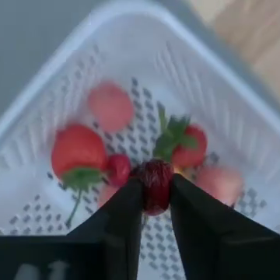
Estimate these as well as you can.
Query: I need to point straight at the small dark red fruit at (153,183). How much left/right, how much up/down?
Result: I'd say 0.1 centimeters to the left and 0.5 centimeters up.
